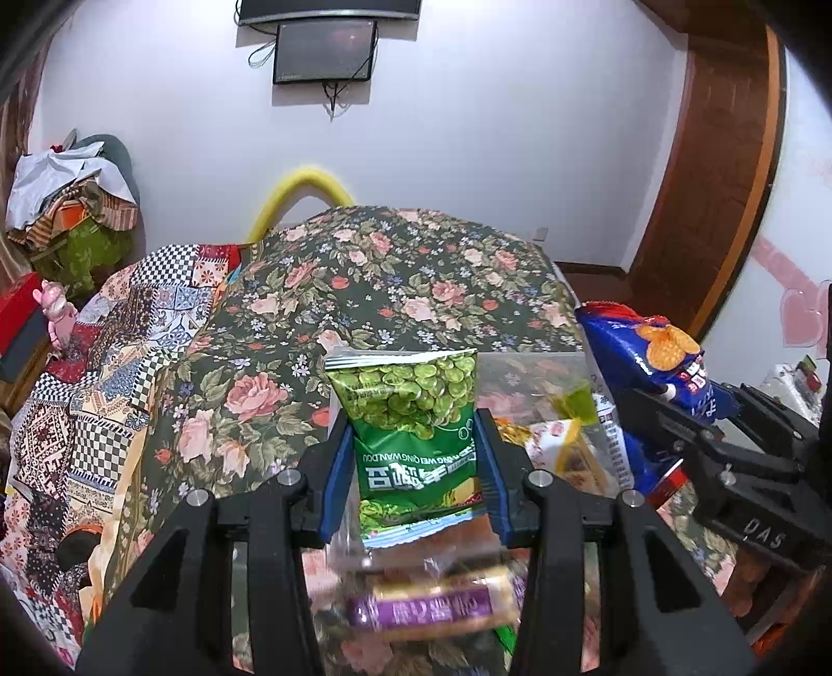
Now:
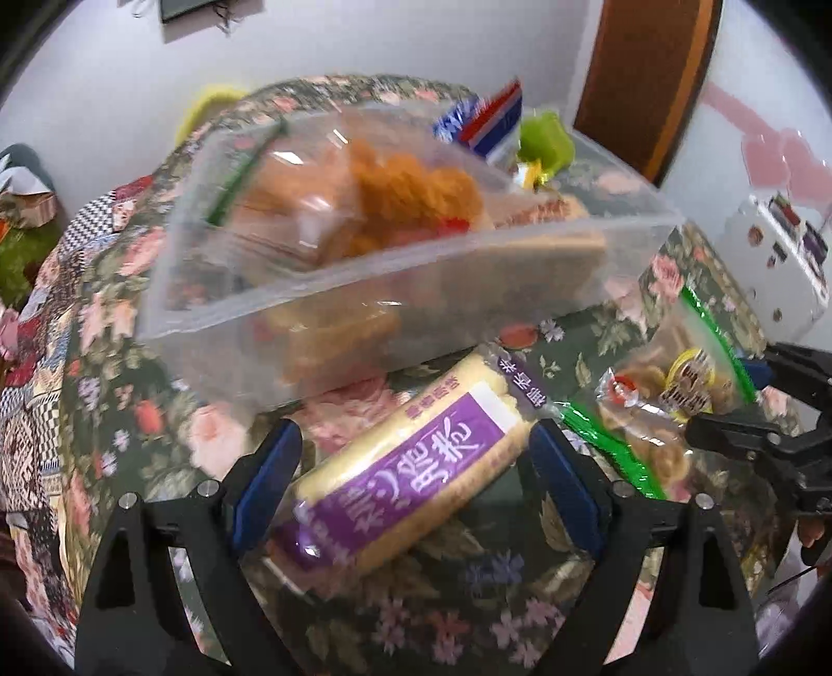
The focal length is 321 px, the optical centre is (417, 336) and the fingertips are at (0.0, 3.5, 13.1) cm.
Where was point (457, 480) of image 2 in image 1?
[460, 623]
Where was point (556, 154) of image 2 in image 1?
[589, 414]
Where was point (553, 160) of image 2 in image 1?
[587, 418]
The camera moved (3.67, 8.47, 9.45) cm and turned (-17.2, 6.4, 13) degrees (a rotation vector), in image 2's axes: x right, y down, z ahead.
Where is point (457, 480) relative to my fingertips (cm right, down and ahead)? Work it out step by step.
Match in image 1: (460, 623)
Lens distortion: too large to triangulate
Depth: about 10.5 cm
Right of the camera: about 1.4 cm
Down from the camera: about 5.1 cm
Offset = (right, down, depth) - fingertips = (1.4, 5.1, 10.5) - (0.0, 3.5, 13.1) = (1.4, 1.6, -2.6) cm
Would closing now pinch that exact spot? maybe
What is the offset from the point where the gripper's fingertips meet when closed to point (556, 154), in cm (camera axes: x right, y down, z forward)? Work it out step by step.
Match in image 1: (589, 414)
Lens distortion: too large to triangulate
Depth: about 18.5 cm
Right of the camera: about 9.9 cm
Down from the camera: about -12.9 cm
Offset = (right, down, depth) - fingertips = (9.9, -12.9, 18.5) - (0.0, 3.5, 13.1) = (9.9, -16.4, 5.4) cm
Would closing now pinch that exact spot? no
